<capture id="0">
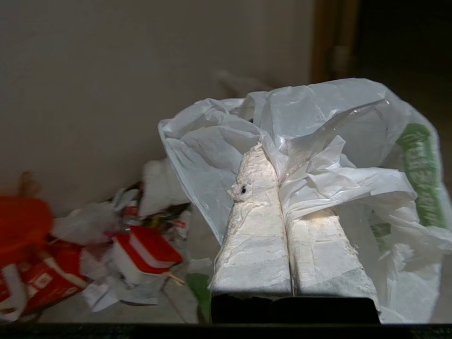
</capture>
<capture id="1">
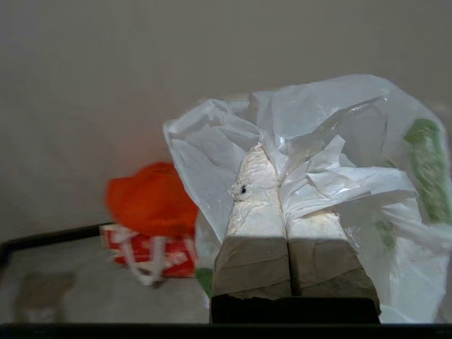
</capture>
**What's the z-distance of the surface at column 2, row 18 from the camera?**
Estimated at 23.1 inches.

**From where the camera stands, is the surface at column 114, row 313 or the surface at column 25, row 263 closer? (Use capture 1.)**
That's the surface at column 114, row 313.

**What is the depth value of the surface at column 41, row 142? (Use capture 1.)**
Roughly 30.6 inches.

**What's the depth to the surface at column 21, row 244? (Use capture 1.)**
Approximately 40.7 inches.

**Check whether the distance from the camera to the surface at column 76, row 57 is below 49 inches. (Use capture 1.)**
yes

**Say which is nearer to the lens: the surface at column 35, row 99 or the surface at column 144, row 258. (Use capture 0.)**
Going with the surface at column 35, row 99.

